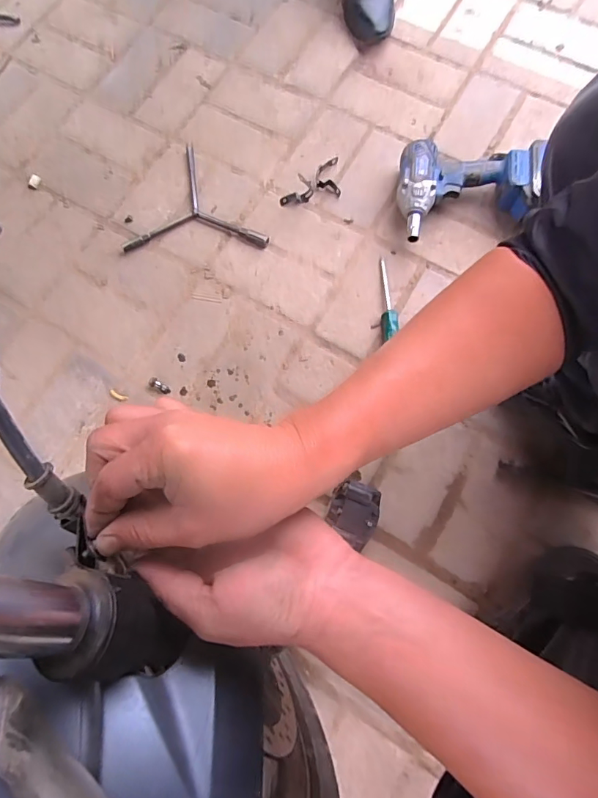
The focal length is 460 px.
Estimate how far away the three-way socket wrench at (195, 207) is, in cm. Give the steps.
Opposite edges: (123, 245), (268, 244)
Physical span across the view ~ 24.7 cm
Apparent span = sqrt((268 - 123)**2 + (245 - 244)**2) = 145 px
Depth = focal length * physical span / apparent span = 460 * 24.7 / 145 = 78.4 cm
